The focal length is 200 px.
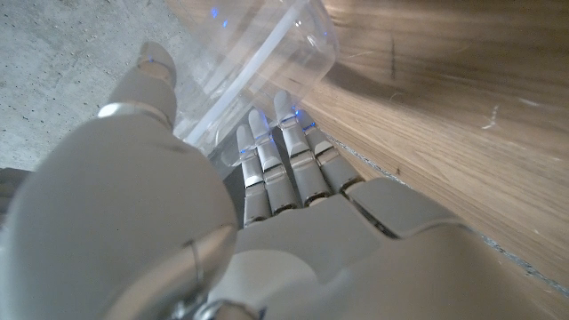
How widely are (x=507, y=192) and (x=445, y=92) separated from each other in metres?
0.087

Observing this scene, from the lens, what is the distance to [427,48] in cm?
10.4

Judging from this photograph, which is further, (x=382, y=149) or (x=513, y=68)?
(x=382, y=149)

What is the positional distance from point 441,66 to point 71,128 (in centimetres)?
92.5

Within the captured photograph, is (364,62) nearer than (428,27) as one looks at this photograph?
No

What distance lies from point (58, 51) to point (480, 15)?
0.857 m

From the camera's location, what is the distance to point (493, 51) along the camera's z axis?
0.277 ft

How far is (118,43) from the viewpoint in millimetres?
602

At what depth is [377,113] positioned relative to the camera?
0.612 ft

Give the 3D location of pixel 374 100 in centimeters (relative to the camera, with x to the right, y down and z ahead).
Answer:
(8.2, -5.2, 17.3)

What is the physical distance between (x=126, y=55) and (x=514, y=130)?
2.794ft

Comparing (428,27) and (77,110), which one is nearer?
(428,27)

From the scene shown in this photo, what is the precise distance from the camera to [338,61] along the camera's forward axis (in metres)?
0.172

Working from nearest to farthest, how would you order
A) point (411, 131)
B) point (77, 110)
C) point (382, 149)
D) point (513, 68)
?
point (513, 68), point (411, 131), point (382, 149), point (77, 110)

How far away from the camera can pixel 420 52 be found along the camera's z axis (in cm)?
10.9

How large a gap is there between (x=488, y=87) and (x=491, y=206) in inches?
4.65

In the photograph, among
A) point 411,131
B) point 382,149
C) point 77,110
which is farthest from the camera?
point 77,110

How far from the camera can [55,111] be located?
598mm

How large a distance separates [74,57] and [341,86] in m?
0.771

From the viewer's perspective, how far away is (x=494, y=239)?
0.198 m

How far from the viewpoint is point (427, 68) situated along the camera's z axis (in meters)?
0.113

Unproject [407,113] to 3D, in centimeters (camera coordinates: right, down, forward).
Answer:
(9.9, -3.7, 15.4)

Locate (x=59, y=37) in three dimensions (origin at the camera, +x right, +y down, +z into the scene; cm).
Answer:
(-58.9, -31.1, 53.2)
